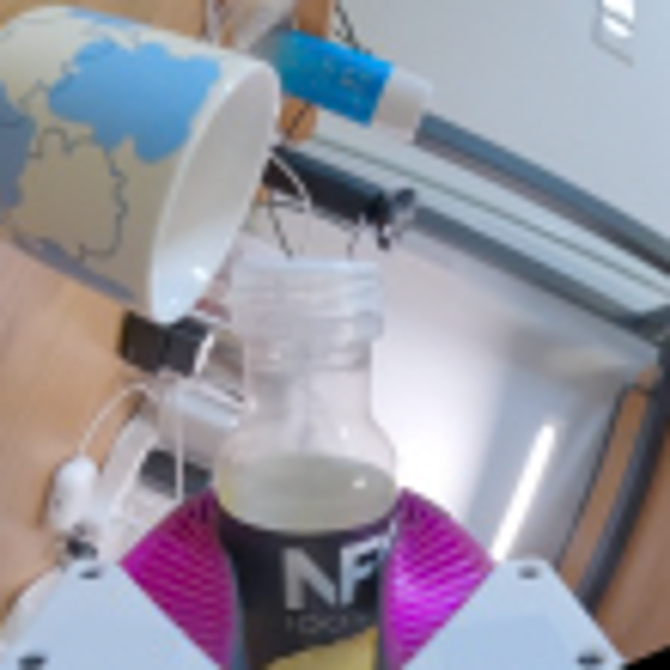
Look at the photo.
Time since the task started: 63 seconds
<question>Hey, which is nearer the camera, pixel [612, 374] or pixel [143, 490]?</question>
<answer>Pixel [143, 490]</answer>
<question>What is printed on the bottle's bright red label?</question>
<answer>The label is black, with the letters NF visible.</answer>
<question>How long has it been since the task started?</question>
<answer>63 seconds</answer>
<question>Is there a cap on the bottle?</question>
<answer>No, its top is open.</answer>
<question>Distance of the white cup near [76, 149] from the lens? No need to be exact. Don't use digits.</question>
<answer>Eleven centimetres</answer>
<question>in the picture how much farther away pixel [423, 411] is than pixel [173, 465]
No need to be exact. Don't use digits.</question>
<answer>Fourteen centimetres</answer>
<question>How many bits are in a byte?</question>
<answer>Eight bits</answer>
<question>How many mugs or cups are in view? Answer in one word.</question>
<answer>One</answer>
